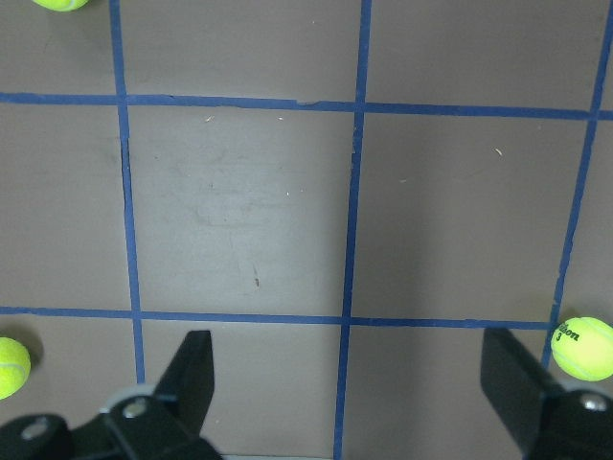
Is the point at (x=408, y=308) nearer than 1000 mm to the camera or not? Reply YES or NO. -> YES
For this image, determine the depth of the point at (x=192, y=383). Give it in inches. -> The point at (x=192, y=383) has a depth from the camera of 4.8 in.
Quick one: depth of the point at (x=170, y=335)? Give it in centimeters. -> The z-distance from the camera to the point at (x=170, y=335) is 52.2 cm.
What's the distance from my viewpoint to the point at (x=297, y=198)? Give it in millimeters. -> The point at (x=297, y=198) lies at roughly 479 mm from the camera.
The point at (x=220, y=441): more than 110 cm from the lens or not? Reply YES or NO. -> NO
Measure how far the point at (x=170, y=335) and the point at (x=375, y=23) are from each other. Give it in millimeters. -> The vector from the point at (x=170, y=335) to the point at (x=375, y=23) has a length of 405 mm.
